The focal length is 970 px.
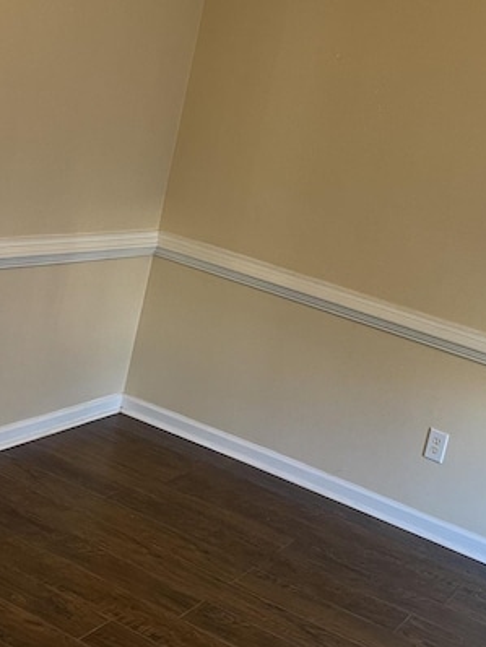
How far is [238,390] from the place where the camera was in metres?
3.93

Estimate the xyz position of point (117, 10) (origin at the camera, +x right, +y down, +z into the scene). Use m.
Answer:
(-0.44, -1.11, 3.41)

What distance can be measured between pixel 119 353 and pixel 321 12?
1.60 m

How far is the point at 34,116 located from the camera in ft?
10.7

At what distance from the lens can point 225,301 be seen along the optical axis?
3925 millimetres

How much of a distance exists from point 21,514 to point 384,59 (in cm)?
199

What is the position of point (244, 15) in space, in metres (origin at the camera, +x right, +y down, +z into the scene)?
(0.00, -1.21, 3.75)

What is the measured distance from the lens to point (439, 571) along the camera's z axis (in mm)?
3396

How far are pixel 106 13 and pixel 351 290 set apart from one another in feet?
4.37

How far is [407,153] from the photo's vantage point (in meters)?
3.47

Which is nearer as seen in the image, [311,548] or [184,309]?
[311,548]

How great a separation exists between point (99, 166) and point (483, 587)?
6.61ft

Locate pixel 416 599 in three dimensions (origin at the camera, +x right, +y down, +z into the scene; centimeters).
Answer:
(56, 88, 320)

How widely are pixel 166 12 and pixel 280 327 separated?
1284 mm

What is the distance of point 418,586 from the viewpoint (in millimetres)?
3277

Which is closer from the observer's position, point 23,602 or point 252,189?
point 23,602

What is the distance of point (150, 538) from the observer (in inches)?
128

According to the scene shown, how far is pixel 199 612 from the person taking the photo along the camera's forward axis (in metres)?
2.90

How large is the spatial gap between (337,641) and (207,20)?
2.36 meters

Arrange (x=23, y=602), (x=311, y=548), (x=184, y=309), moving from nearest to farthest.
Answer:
(x=23, y=602)
(x=311, y=548)
(x=184, y=309)

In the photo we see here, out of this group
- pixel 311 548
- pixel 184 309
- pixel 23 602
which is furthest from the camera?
pixel 184 309

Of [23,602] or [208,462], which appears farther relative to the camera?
[208,462]

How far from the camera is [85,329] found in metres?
3.85
